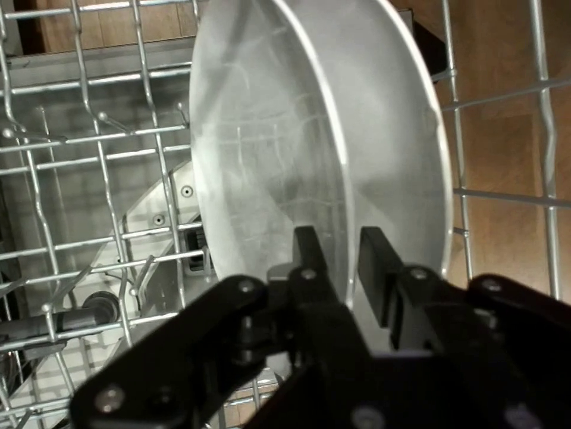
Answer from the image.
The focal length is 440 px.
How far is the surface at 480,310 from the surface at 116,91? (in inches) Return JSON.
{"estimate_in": 26.3}
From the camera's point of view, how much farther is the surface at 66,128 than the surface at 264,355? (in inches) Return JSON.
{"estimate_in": 21.2}
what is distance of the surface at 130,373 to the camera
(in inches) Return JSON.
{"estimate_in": 3.4}
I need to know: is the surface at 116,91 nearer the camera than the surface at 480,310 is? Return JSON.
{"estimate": false}
